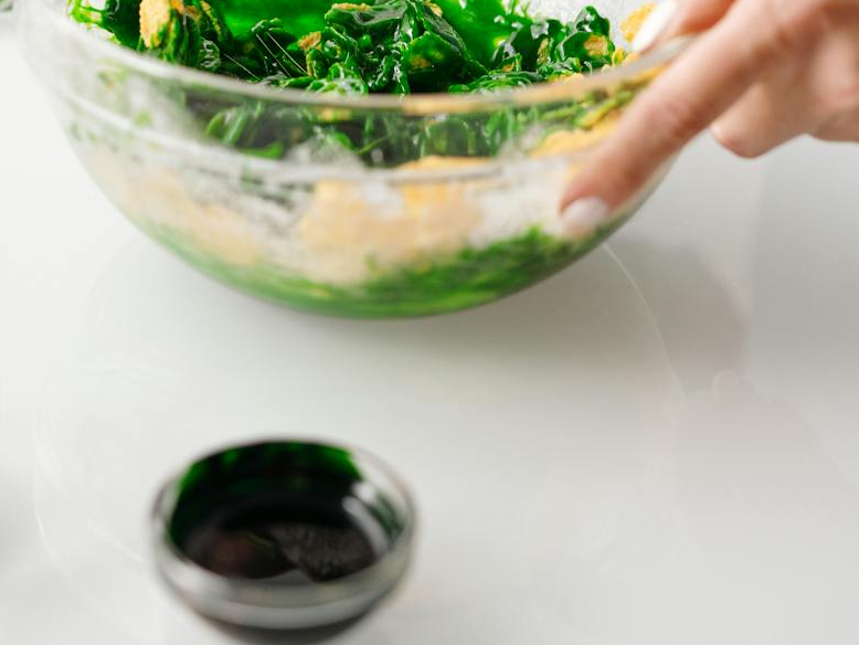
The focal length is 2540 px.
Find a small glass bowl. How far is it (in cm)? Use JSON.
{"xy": [266, 496], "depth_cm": 69.0}
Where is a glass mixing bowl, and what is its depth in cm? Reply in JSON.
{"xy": [434, 139], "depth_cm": 77.7}
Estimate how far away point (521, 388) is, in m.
0.793
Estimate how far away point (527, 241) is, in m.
0.767
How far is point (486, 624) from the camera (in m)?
0.708
